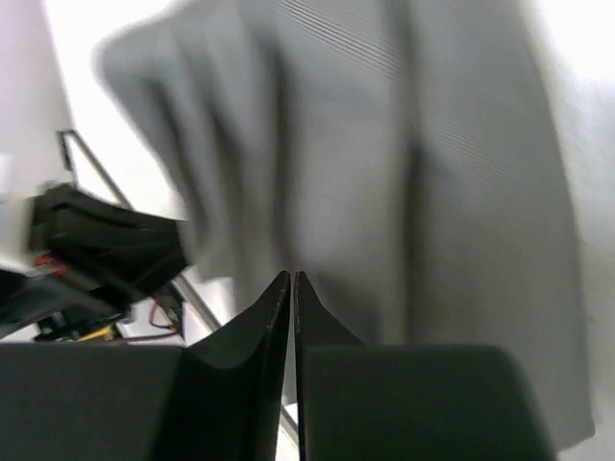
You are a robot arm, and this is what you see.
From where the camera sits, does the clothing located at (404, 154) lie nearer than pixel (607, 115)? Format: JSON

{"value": false}

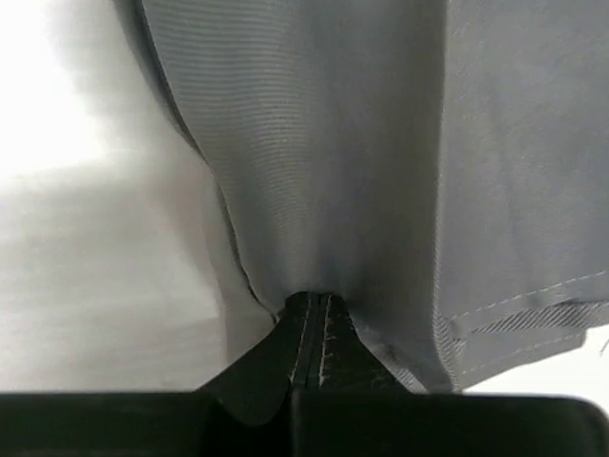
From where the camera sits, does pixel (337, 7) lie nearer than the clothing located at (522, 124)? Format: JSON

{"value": true}

